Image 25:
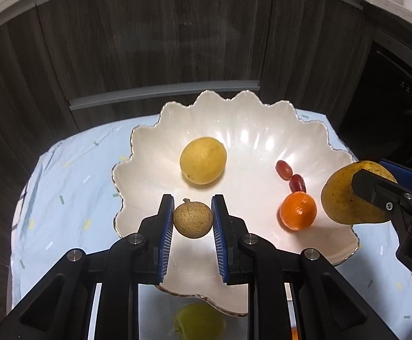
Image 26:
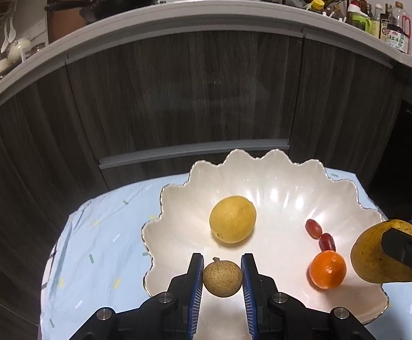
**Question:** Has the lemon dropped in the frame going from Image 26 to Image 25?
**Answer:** no

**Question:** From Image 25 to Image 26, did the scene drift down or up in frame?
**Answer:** down

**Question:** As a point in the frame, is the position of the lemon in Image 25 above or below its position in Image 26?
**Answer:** above

